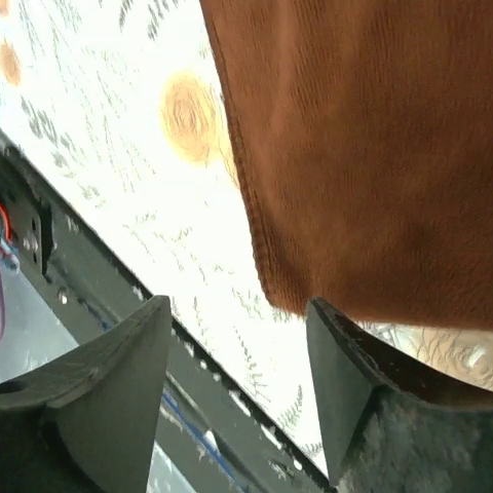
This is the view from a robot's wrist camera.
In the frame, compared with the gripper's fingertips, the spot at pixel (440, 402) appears lower.
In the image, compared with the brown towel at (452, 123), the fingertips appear lower.
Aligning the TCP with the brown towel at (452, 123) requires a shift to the right.
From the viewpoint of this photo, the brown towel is 11.8 centimeters away.
